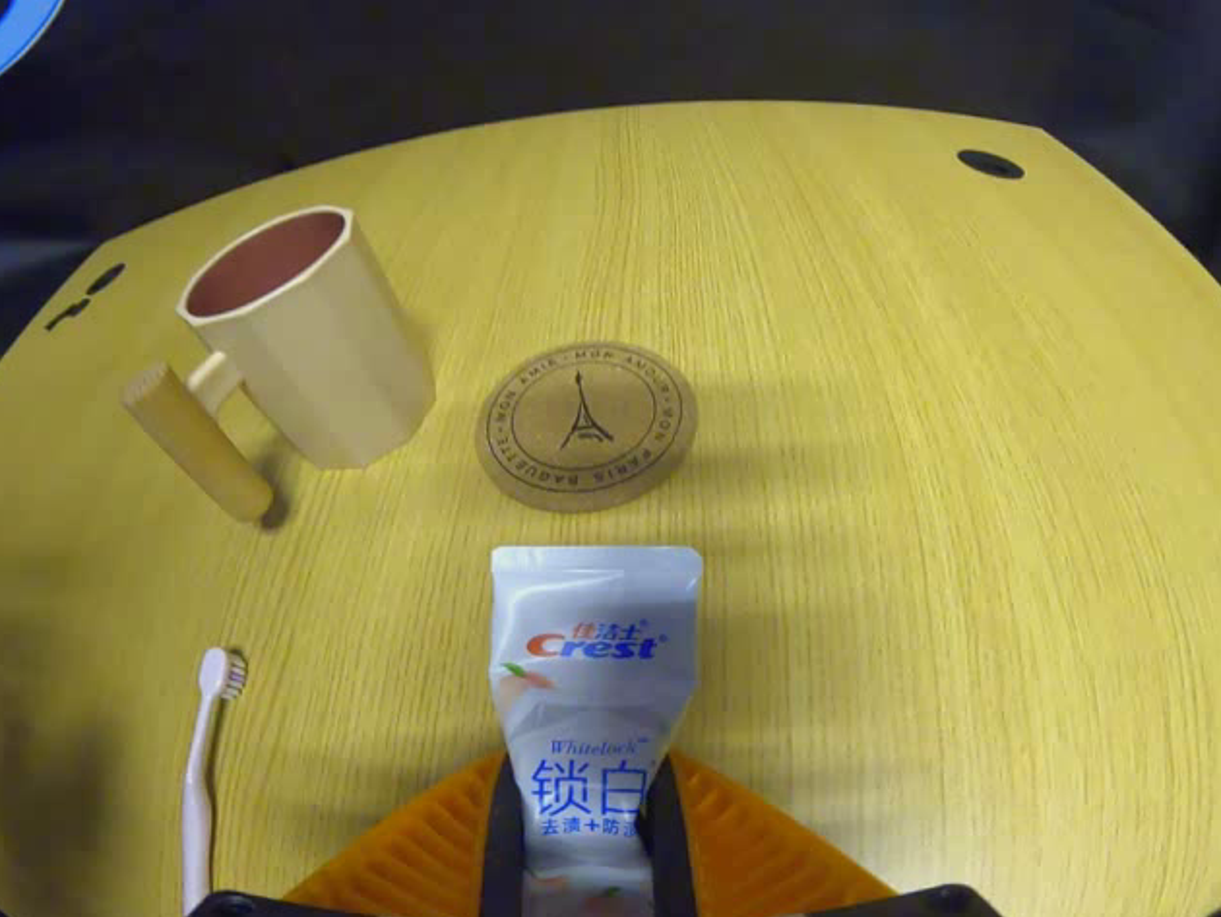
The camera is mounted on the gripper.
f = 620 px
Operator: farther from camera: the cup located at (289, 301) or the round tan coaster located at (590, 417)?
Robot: The round tan coaster
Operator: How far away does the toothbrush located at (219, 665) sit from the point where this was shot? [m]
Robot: About 0.206 m
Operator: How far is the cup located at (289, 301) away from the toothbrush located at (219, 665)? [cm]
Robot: About 15.9 cm
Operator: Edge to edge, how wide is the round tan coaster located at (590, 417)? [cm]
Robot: About 9.0 cm
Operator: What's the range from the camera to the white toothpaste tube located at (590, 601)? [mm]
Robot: About 136 mm
